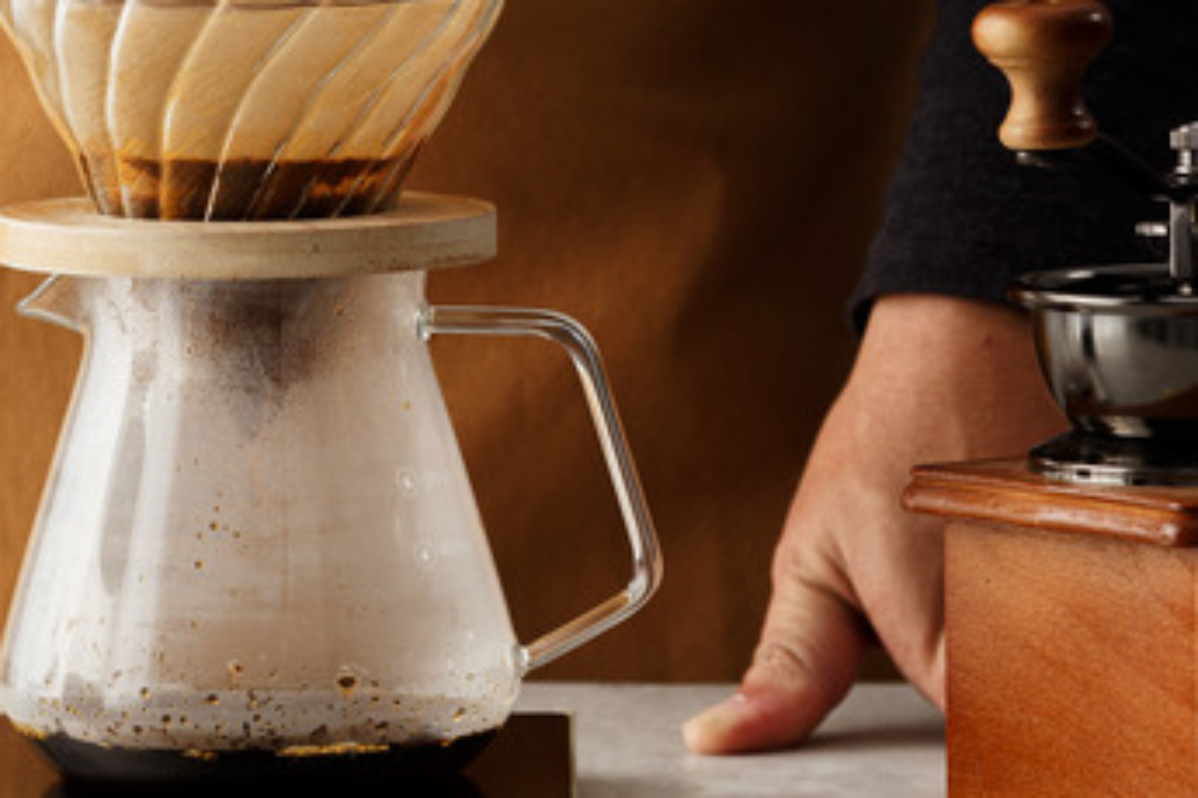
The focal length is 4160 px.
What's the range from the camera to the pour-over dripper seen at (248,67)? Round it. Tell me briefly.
The depth is 37 inches.
